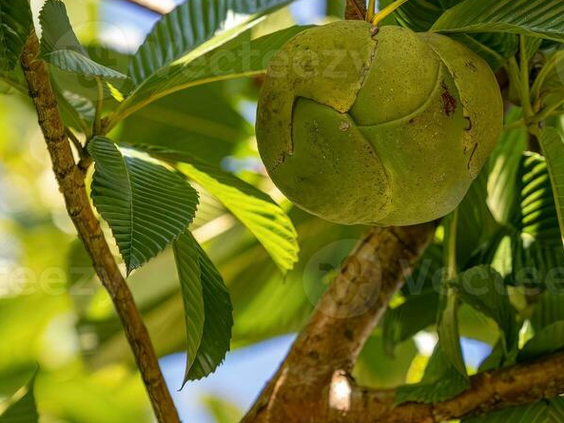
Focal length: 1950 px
The real width of the green elephant apple fruit at column 375, row 122 is roughly 9.8 centimeters.
Measured from the camera, the farther of the thick tree branch at column 553, row 367 and the green elephant apple fruit at column 375, row 122 is the thick tree branch.
